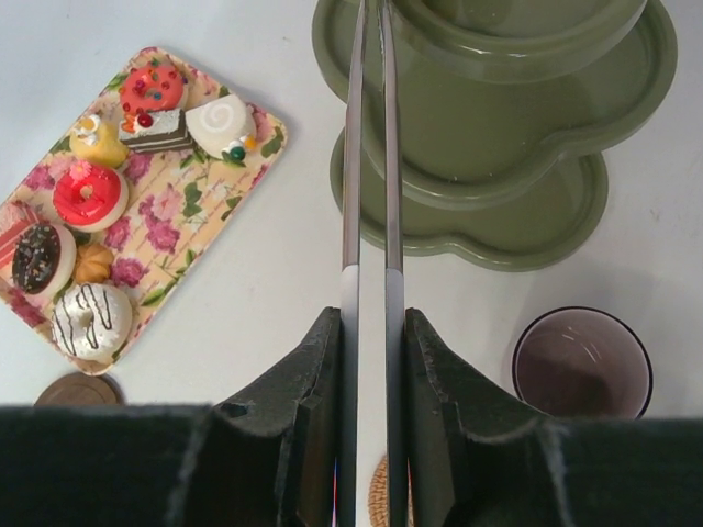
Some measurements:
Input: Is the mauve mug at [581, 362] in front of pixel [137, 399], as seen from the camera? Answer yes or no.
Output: yes
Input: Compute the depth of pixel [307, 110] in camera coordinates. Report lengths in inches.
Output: 19.1 in
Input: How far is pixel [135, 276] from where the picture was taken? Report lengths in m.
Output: 0.466 m
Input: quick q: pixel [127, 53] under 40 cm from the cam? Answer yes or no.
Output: no
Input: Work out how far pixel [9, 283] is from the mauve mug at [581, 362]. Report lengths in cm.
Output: 54.1 cm
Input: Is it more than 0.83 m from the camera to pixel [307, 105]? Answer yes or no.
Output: no
